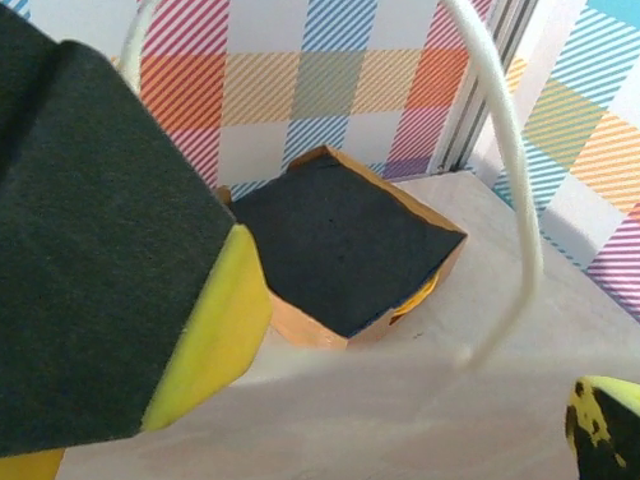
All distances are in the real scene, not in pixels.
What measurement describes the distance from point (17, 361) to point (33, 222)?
0.017 m

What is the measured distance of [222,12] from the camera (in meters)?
0.471

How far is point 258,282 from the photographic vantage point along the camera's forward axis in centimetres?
8.8

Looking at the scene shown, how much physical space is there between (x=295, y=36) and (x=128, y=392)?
0.516m

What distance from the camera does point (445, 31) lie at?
0.620 metres

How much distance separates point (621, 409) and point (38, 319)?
0.086 meters

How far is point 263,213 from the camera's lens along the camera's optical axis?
1.680 feet

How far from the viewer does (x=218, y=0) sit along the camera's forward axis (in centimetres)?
46.2

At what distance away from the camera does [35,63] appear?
2.46 inches

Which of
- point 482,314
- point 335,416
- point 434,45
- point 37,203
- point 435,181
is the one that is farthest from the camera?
point 435,181

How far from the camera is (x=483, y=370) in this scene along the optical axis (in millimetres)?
475

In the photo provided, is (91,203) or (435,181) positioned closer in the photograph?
(91,203)

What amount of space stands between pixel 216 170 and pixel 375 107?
0.225m

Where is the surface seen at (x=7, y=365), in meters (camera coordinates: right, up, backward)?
(-0.038, -0.015, -0.060)

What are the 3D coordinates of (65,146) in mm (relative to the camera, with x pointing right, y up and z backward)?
(-32, 12, -61)

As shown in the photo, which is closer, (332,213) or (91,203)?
(91,203)

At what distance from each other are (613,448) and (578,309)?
1.757ft

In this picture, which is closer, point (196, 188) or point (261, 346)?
point (196, 188)

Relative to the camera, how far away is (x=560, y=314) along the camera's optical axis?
54.8cm

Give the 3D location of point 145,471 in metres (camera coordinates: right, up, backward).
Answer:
(-0.122, -0.161, -0.353)

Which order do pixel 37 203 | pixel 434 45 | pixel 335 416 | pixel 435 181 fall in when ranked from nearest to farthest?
pixel 37 203, pixel 335 416, pixel 434 45, pixel 435 181

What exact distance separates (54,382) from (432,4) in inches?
24.49

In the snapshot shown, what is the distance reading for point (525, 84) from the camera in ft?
2.143
